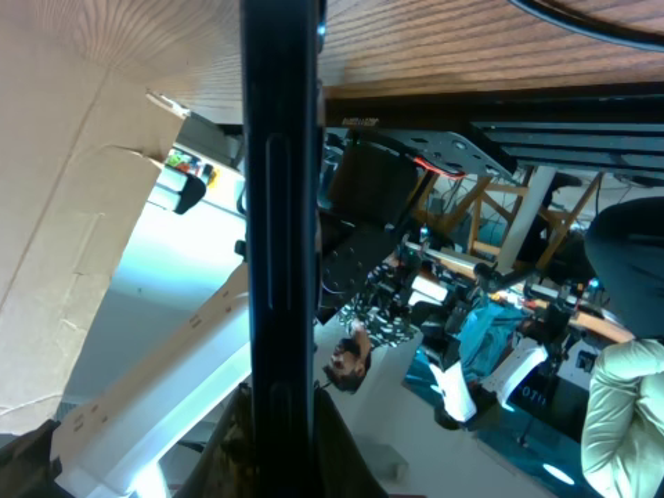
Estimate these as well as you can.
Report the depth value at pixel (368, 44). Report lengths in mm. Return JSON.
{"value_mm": 274}

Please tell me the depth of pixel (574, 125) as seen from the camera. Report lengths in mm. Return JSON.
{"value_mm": 229}

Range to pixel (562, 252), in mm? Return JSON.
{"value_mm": 1642}

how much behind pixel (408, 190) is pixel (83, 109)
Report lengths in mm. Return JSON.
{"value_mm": 414}

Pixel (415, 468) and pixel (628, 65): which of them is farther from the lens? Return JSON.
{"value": "pixel (415, 468)"}

